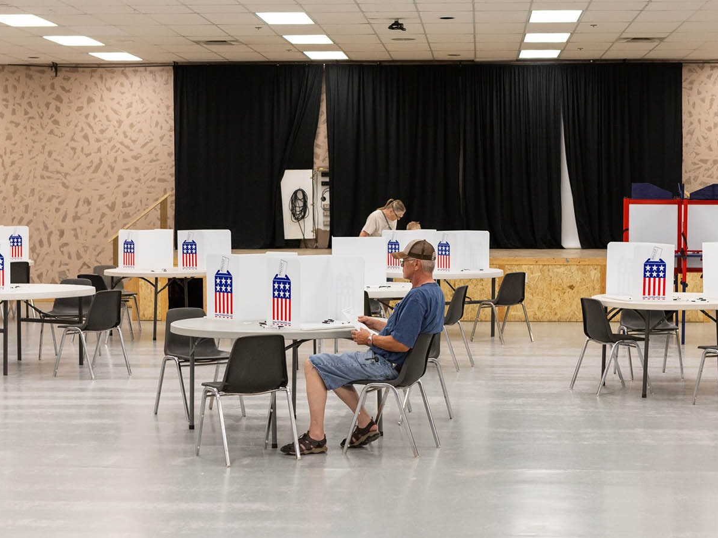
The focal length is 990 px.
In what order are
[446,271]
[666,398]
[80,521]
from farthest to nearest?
[446,271]
[666,398]
[80,521]

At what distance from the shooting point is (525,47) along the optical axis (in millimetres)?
13851

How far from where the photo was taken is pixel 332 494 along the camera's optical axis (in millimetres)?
4772

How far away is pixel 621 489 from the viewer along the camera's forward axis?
489cm

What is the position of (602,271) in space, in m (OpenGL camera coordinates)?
(3.08, -0.03, -12.66)

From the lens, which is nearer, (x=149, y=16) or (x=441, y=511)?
(x=441, y=511)

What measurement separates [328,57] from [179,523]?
1121 centimetres

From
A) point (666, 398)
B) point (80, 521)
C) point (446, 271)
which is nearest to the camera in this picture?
point (80, 521)

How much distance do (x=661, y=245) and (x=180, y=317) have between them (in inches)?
147

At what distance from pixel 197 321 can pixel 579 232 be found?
33.3ft

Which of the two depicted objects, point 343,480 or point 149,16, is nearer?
point 343,480

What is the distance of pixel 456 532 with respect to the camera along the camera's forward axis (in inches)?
166

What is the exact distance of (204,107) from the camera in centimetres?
1531

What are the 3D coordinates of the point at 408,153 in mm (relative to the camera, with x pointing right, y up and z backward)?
(775, 1789, -15465)

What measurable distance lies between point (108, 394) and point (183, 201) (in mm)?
8223

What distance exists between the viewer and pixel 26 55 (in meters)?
14.2

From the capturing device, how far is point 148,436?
6.00m

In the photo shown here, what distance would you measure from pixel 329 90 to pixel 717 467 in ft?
36.0

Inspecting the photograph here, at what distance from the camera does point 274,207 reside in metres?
15.5

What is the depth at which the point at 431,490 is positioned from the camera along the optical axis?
15.9ft

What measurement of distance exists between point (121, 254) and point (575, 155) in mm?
7534

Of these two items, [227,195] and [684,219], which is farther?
[227,195]

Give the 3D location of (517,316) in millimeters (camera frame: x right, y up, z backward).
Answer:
(2003, -602, -12646)
